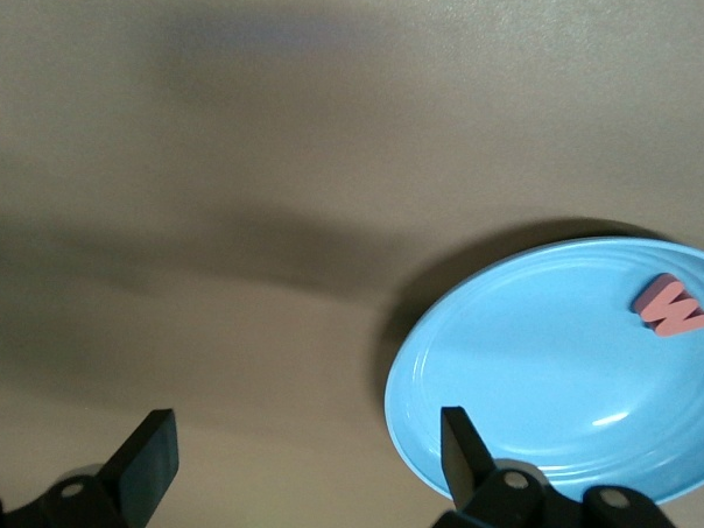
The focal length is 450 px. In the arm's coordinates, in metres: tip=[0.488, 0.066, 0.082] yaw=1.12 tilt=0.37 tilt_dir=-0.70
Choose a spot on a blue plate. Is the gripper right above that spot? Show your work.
Blue plate: pixel (523, 377)
Going straight down, the gripper lands at: (332, 289)
Offset right in the image ~ 0.108 m
Offset up in the image ~ -0.051 m
Image right, in the arm's axes = (cos(yaw), sin(yaw)) = (cos(1.12), sin(1.12)) = (0.436, 0.900)
Image up, in the arm's axes = (-sin(yaw), cos(yaw)) = (-0.900, 0.436)
Move = offset right * image right + offset up * image up = 0.108 * (0.436, 0.900) + (-0.051) * (-0.900, 0.436) = (0.093, 0.075) m
Goal = tip + move = (0.488, 0.066) + (0.093, 0.075) = (0.581, 0.141) m
Length of the move = sqrt(0.093**2 + 0.075**2) = 0.119 m
Lined up (within 0.02 m)? 0.119 >= 0.02, so no
